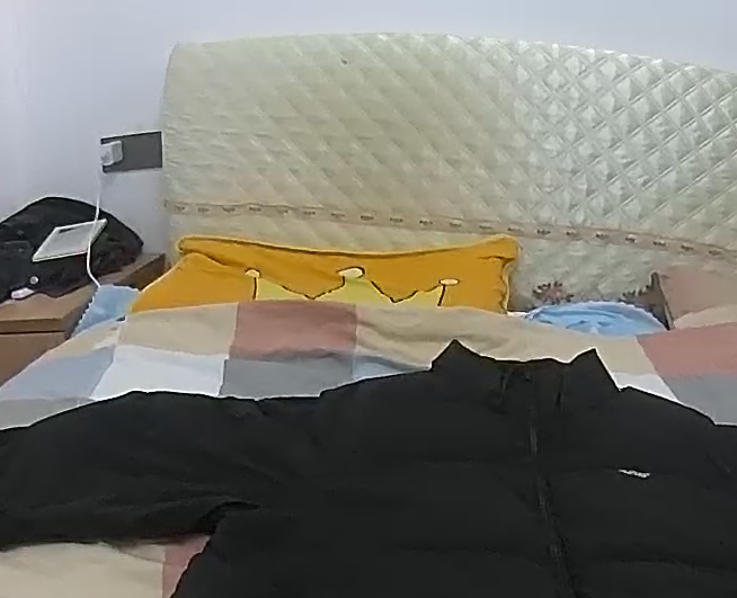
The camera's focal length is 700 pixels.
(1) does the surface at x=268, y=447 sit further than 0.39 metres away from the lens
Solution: Yes
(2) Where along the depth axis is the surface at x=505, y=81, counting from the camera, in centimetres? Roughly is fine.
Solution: Estimated at 123 centimetres.
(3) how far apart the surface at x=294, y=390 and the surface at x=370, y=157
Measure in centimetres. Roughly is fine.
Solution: Close to 58 centimetres.
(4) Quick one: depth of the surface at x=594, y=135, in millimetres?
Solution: Looks like 1221 millimetres.
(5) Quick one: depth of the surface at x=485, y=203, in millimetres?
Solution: It's 1279 millimetres away.
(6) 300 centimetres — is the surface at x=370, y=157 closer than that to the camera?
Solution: Yes
